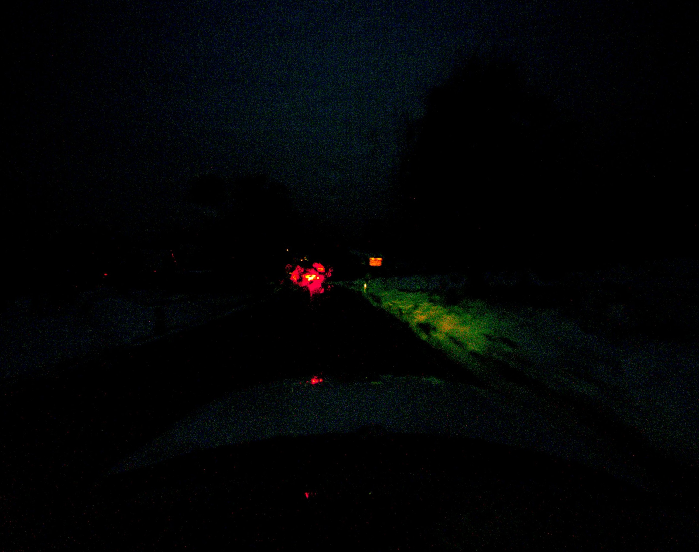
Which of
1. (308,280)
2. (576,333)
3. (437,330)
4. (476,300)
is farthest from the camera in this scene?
(308,280)

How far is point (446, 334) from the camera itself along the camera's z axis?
5.95 metres

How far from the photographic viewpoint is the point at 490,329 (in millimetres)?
5293

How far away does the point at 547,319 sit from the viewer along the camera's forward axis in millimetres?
4891

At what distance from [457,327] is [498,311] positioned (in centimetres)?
117

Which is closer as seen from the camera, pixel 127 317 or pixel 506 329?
pixel 506 329

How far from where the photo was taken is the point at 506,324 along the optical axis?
533cm

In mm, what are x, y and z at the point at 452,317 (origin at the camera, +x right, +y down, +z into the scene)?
(2608, 1140, 6960)

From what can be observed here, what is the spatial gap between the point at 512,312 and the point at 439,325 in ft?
5.38

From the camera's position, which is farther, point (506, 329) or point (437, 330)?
point (437, 330)

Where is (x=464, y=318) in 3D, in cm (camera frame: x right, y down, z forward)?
(279, 109, 664)

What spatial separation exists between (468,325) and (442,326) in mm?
643

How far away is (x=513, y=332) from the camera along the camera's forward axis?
4.81m

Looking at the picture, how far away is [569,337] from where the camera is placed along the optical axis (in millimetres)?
3982

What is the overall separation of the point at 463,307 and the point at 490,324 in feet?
6.85

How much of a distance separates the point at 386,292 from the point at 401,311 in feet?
32.4

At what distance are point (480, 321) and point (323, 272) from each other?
4886cm

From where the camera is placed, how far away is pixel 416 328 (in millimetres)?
7123

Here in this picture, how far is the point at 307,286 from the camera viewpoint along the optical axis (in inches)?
1742

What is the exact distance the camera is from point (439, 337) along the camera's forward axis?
5.95 meters

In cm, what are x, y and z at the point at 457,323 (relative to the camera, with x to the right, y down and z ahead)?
(249, 115, 629)

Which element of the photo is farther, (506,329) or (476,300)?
(476,300)

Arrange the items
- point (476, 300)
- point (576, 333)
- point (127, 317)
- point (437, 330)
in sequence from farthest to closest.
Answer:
point (127, 317) → point (476, 300) → point (437, 330) → point (576, 333)
